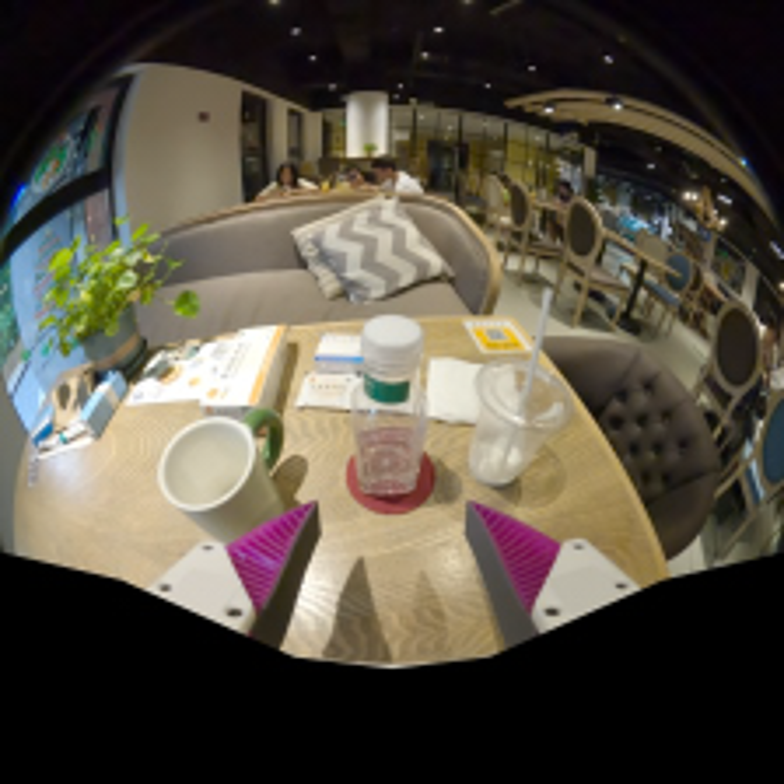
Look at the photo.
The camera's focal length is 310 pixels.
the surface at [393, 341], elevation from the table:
6.4 inches
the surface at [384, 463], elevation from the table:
2.4 inches
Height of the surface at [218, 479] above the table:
1.7 inches
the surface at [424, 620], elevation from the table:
0.0 inches
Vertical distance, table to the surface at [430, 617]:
0.0 inches
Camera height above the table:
10.5 inches
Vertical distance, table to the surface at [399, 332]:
6.4 inches
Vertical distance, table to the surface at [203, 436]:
3.4 inches
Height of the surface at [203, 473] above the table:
2.3 inches
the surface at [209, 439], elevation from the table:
3.3 inches
